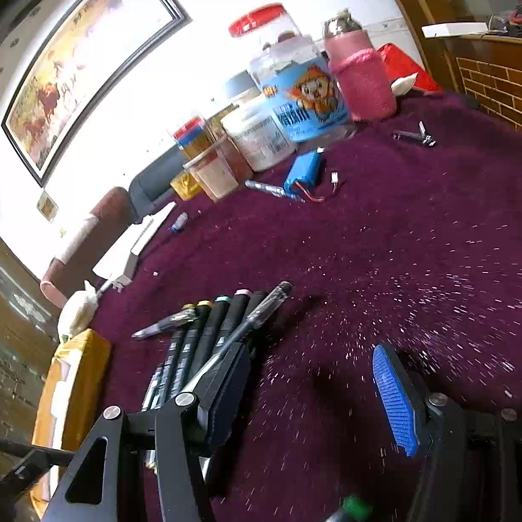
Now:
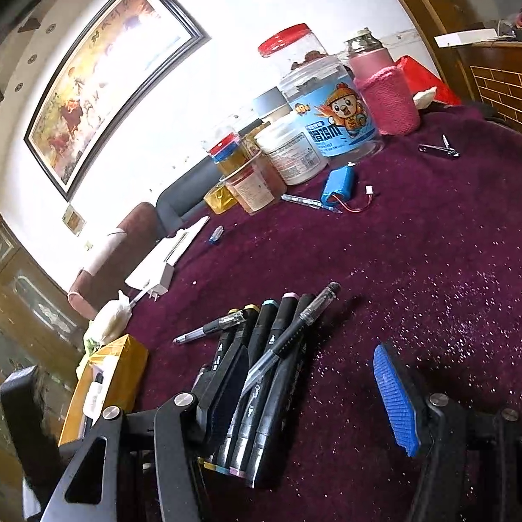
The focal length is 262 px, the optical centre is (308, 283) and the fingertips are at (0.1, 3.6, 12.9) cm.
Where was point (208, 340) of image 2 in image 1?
[163, 337]
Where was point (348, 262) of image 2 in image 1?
[306, 256]
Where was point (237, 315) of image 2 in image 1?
[190, 312]
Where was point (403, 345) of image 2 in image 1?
[359, 353]
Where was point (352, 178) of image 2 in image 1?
[318, 165]
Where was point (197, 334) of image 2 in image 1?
[153, 330]
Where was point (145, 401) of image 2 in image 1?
[108, 399]
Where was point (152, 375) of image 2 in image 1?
[114, 371]
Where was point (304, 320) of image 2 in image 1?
[251, 323]
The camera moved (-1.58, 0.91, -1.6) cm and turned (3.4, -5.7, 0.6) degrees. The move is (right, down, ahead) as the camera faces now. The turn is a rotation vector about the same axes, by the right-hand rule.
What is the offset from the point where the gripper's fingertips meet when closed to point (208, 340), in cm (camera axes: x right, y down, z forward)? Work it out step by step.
In image 1: (163, 337)
Lens distortion: too large to triangulate
Depth ≈ 25.9 cm
Right of the camera ≈ -10.6 cm
Down from the camera ≈ 6.1 cm
Offset = (right, down, depth) − fingertips = (-10.6, 6.1, 25.9) − (0.1, 3.6, 12.9) = (-10.7, 2.5, 13.0) cm
Between the fingers? no
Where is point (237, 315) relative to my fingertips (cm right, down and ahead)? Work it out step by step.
In image 1: (190, 312)
Lens distortion: too large to triangulate
Depth ≈ 21.4 cm
Right of the camera = (x − centre x) × depth ÷ focal length = (237 − 308) × 21.4 ÷ 262 = -5.8 cm
Down from the camera = (y − centre y) × depth ÷ focal length = (315 − 283) × 21.4 ÷ 262 = 2.6 cm
Offset = (right, down, depth) − fingertips = (-5.8, 2.6, 21.4) − (0.1, 3.6, 12.9) = (-5.9, -1.0, 8.5) cm
Between the fingers? no
